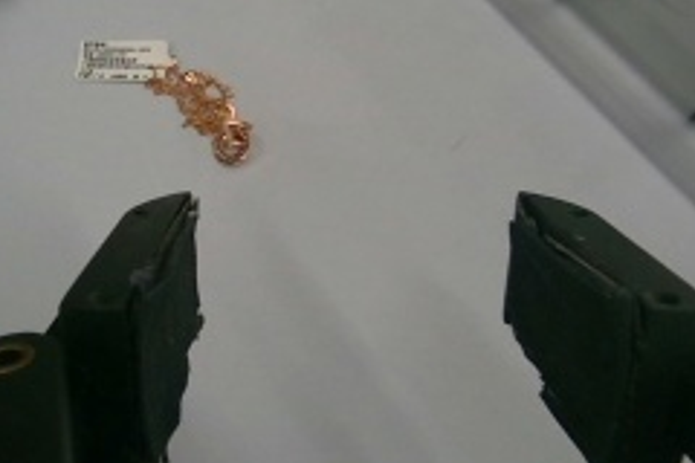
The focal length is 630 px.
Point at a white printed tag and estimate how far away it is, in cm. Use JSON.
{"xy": [114, 62], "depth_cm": 20.7}
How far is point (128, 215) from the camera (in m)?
0.092
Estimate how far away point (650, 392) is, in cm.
7.0
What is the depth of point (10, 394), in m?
0.061
